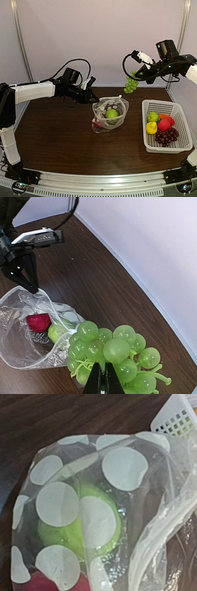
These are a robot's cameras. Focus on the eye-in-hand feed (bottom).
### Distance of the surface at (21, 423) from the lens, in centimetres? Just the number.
27.6

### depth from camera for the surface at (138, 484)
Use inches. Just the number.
5.6

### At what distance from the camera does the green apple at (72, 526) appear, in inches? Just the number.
5.8

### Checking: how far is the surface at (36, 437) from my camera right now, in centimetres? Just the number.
28.2

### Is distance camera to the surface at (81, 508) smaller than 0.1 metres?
no

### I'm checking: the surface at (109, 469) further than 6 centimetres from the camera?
yes

